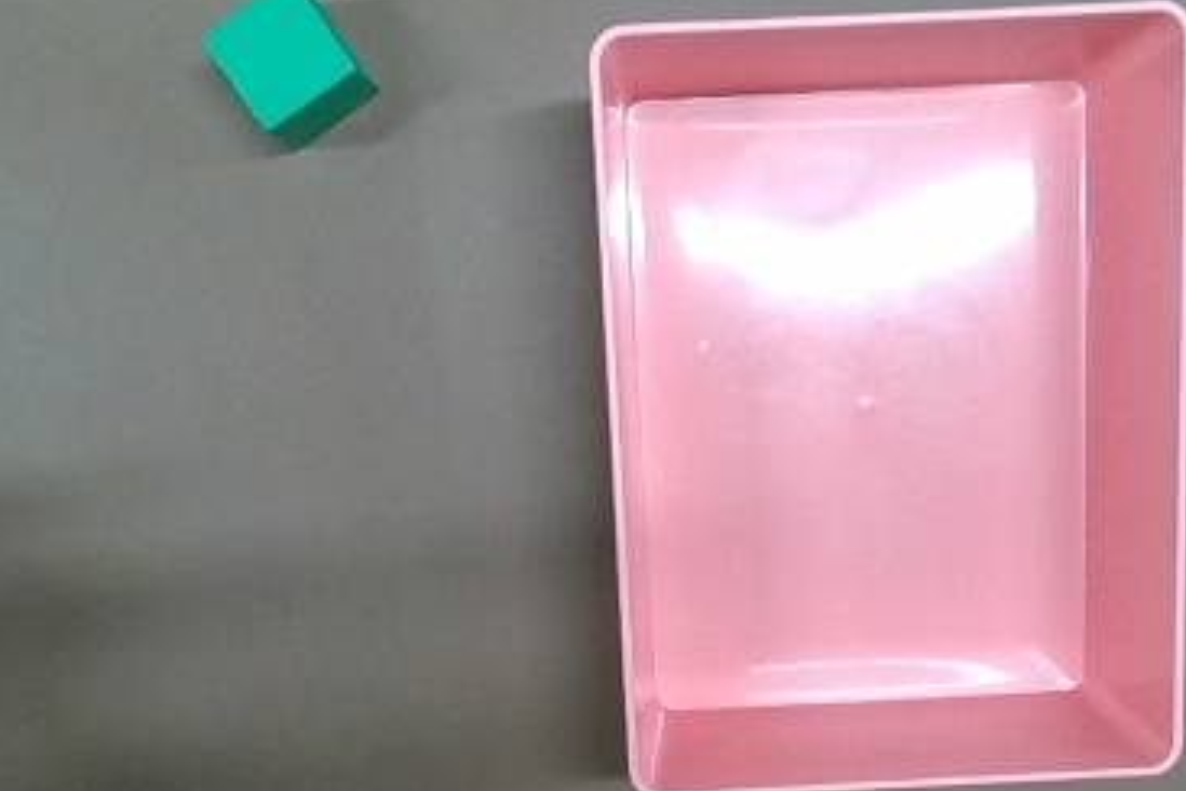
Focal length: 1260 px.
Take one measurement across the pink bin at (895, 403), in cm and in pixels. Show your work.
True span ≈ 33.5 cm
Edge pixels: (890, 17), (923, 781)
Span in the image = sqrt((923 - 890)^2 + (781 - 17)^2) = 765 px
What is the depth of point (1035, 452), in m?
0.62
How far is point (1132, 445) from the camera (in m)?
0.59
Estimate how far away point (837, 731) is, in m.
0.62
